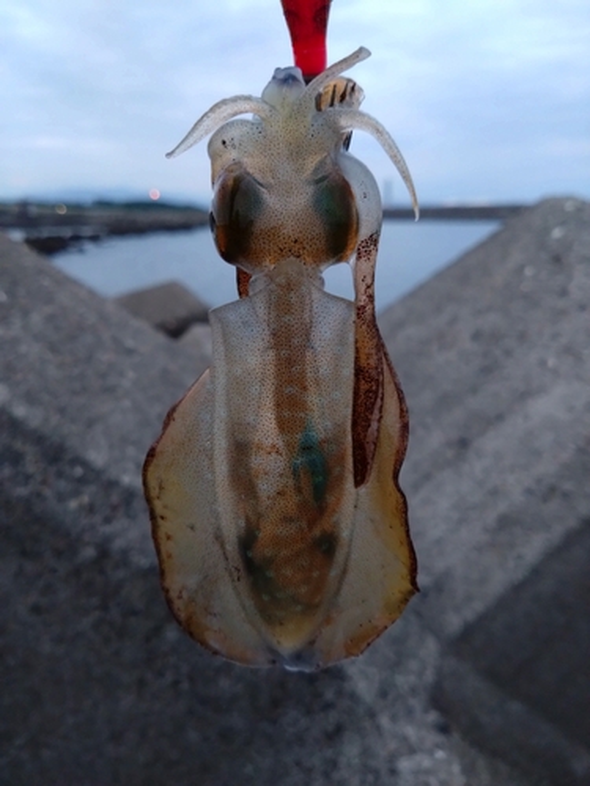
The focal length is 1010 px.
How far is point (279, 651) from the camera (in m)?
0.332
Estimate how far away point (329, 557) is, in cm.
31.9
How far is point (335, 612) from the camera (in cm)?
33.0
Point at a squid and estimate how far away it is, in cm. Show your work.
Position in the image: (290, 396)
Opposite edges: (280, 661), (299, 71)
Apparent size = √((299 − 280)² + (661 − 71)²) = 590 px
Physical size ≈ 18.0 cm
Distance = focal length × physical size / apparent size = 1010 × 18.0 / 590 = 30.8 cm
